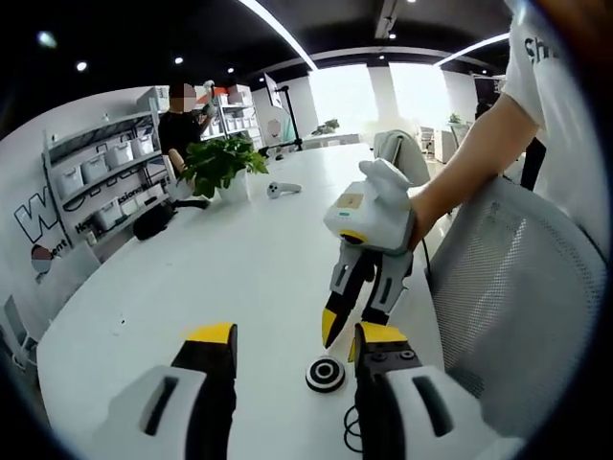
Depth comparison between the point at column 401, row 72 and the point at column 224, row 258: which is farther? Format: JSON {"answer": "point at column 401, row 72"}
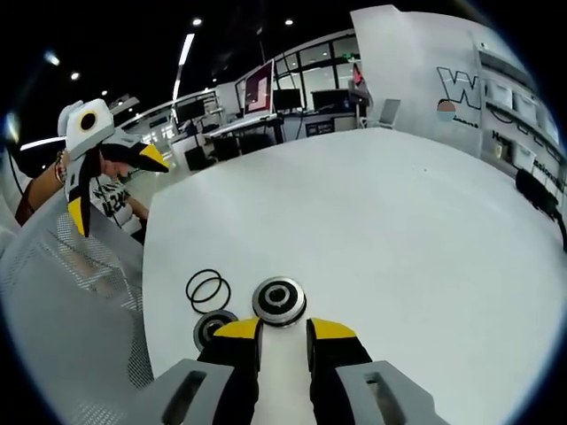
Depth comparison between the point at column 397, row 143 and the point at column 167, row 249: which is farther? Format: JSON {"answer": "point at column 397, row 143"}
